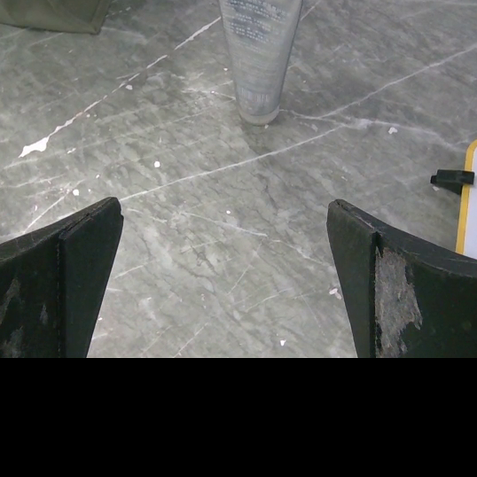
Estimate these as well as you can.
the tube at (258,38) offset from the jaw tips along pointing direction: 17.3 centimetres.
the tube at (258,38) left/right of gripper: Right.
